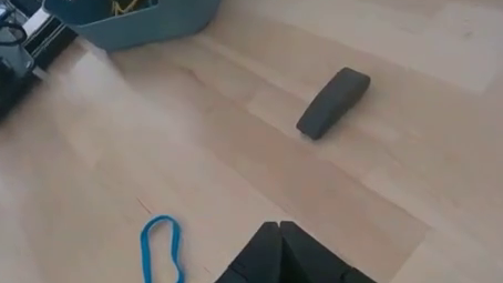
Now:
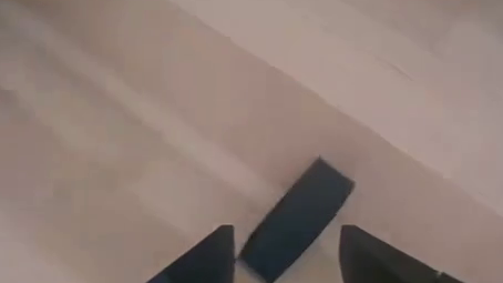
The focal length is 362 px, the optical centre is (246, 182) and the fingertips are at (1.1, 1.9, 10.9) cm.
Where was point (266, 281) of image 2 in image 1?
[312, 139]
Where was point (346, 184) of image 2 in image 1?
[364, 78]
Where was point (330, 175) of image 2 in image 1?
[352, 74]
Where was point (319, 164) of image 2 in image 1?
[345, 70]
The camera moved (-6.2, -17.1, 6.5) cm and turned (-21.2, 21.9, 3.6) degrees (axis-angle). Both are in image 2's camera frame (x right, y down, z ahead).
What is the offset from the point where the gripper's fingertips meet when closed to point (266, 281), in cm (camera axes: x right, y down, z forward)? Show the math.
Match in image 1: (312, 139)
Lens distortion: small
Corrected for the turn = (312, 139) rotated by (21.2, -21.9, -3.6) degrees = (162, -13)
Disparity in y = -13 - 281 = -294 px
Pixels from centre = -13 - 182 = -195 px
Depth = (focal length * move down - pixels from centre * move ahead) / disparity = (362 * (-17.1) - (-195) * 6.5) / (-294) = (-6190.2 - (-1267.5)) / (-294) = -4922.7 / (-294) = 16.7 cm
Right of the camera = (x - centre x) * depth / focal length = (266 - 246) * 16.7 / 362 = 0.9 cm
Down from the camera = (y - centre y) * depth / focal length = (281 - 182) * 16.7 / 362 = 4.6 cm
Offset = (right, down, depth) - fingertips = (0.9, 4.6, 16.7) - (1.1, 1.9, 10.9) = (-0.2, 2.7, 5.8) cm
Between the fingers? no
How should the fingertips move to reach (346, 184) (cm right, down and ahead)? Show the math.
Match in image 1: (364, 78)
Lens distortion: small
Corrected for the turn = (364, 78) rotated by (21.2, -21.9, -3.6) degrees = (217, -88)
Disparity in y = -88 - 184 = -272 px
Pixels from centre = -88 - 182 = -270 px
Depth = (focal length * move down - pixels from centre * move ahead) / disparity = (362 * (-17.1) - (-270) * 6.5) / (-272) = (-6190.2 - (-1755)) / (-272) = -4435.2 / (-272) = 16.3 cm
Right of the camera = (x - centre x) * depth / focal length = (346 - 246) * 16.3 / 362 = 4.5 cm
Down from the camera = (y - centre y) * depth / focal length = (184 - 182) * 16.3 / 362 = 0.1 cm
Offset = (right, down, depth) - fingertips = (4.5, 0.1, 16.3) - (1.1, 1.9, 10.9) = (3.4, -1.8, 5.4) cm
Between the fingers? no
